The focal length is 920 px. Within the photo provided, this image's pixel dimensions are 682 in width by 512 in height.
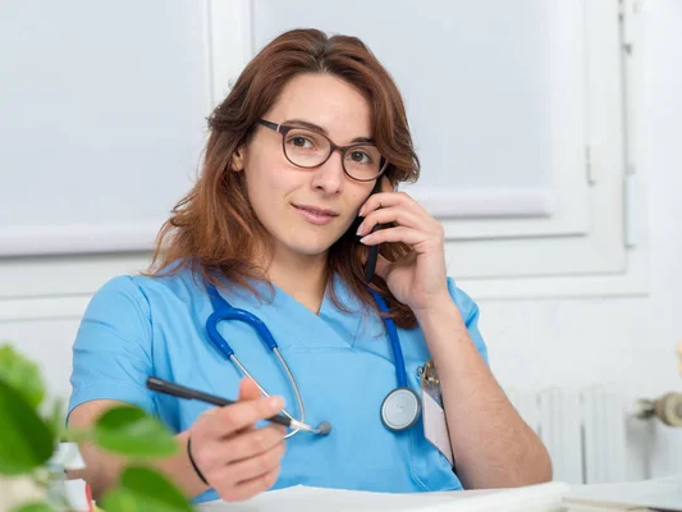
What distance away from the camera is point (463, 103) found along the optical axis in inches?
82.8

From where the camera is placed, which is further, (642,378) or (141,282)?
(642,378)

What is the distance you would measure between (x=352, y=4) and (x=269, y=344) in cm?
99

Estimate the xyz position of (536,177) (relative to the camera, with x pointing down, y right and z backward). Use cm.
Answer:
(-18, 46, -214)

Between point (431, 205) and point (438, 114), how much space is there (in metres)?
0.21

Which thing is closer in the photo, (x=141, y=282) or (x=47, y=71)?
(x=141, y=282)

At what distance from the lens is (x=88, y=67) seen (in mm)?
1897

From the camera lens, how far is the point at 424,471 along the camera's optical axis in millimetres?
1355

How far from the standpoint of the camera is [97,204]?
6.28 feet

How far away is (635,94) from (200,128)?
40.5 inches

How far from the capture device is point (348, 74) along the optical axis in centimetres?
148

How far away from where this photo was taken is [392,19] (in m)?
2.05

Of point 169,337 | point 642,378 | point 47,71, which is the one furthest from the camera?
point 642,378

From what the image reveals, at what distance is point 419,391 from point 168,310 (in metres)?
0.40

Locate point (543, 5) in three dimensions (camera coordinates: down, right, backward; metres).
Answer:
(-0.58, 0.47, -2.14)

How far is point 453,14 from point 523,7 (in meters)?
0.17

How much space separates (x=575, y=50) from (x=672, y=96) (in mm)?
269

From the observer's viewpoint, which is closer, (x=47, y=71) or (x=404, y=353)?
(x=404, y=353)

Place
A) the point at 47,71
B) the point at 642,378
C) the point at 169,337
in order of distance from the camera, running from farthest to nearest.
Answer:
the point at 642,378 → the point at 47,71 → the point at 169,337

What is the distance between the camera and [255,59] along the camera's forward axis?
1.49 m

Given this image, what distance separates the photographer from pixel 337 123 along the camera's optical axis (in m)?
1.43

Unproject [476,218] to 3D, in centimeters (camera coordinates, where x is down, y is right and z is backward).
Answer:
(-9, 31, -211)

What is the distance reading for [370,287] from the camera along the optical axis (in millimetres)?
1555
